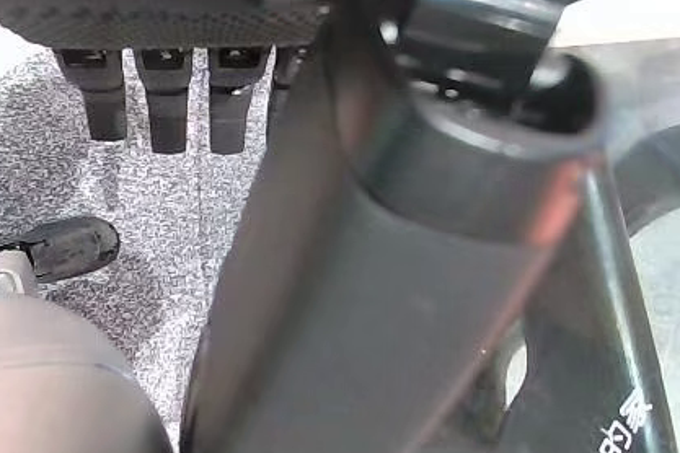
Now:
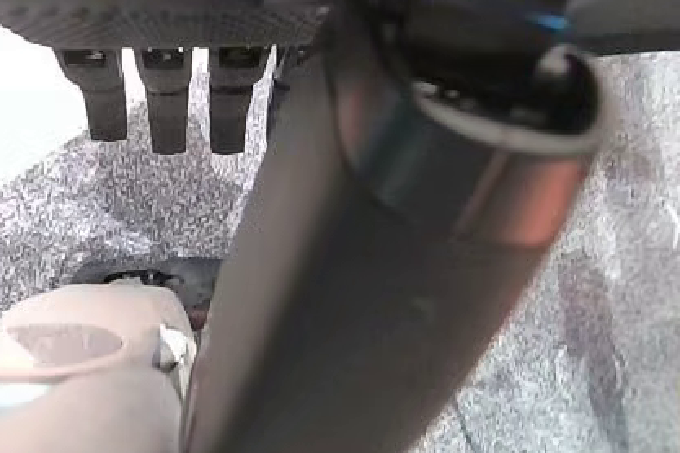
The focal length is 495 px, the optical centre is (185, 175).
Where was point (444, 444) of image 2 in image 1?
hidden
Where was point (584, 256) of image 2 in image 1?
hidden
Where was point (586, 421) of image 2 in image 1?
hidden
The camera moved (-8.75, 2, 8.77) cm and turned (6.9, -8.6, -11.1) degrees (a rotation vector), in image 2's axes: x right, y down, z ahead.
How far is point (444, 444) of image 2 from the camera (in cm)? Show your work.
Same point in image 1: hidden, so can't triangulate
Estimated depth ≈ 49.5 cm
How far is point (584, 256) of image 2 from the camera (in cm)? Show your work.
Same point in image 1: hidden, so can't triangulate
Estimated depth ≈ 53.6 cm
